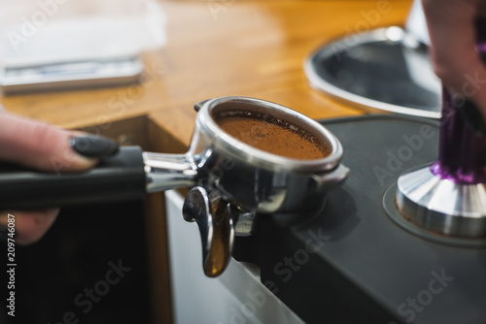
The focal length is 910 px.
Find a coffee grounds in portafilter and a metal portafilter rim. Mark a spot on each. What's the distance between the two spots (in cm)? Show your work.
Coffee grounds in portafilter: pixel (272, 135), depth ≈ 42.3 cm
Metal portafilter rim: pixel (261, 154), depth ≈ 38.5 cm
Offset across the image ≈ 1.1 cm
Depth offset = 42.3 - 38.5 = 3.8 cm
Distance = √(offset across the image² + depth offset²) = √(1.1² + 3.8²) = 4.0 cm
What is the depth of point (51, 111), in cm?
58.6
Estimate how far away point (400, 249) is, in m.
0.392
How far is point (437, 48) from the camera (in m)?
0.363
